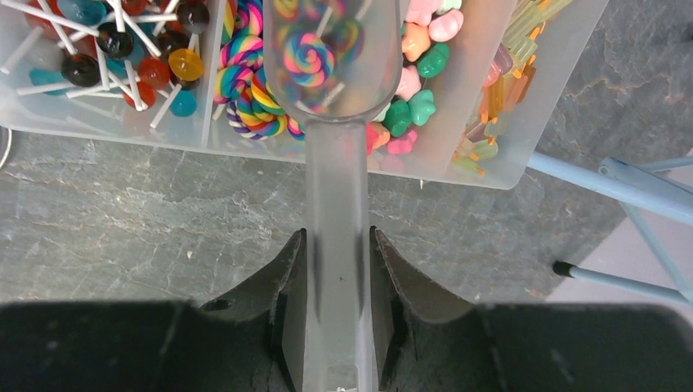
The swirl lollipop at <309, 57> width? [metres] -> 0.017 meters
